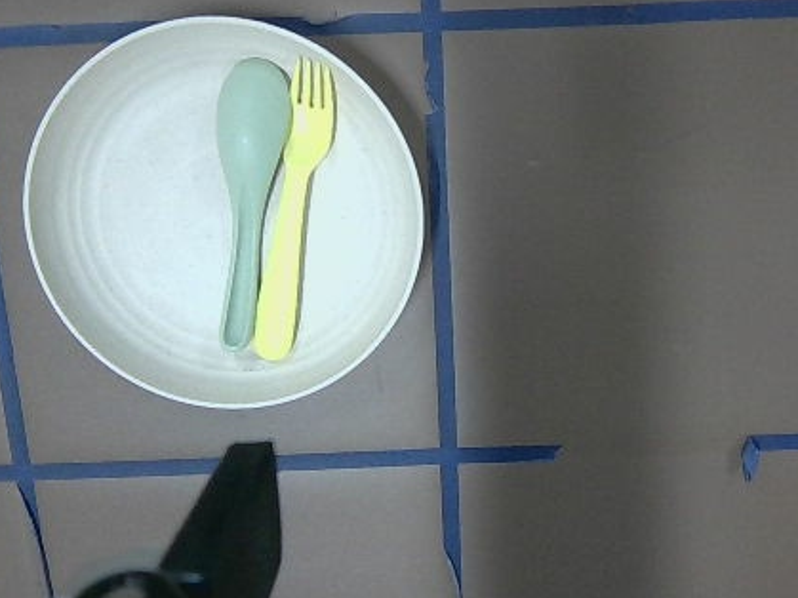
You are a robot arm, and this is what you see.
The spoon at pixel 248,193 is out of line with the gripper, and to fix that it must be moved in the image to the right.
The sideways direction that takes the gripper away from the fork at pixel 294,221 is right.
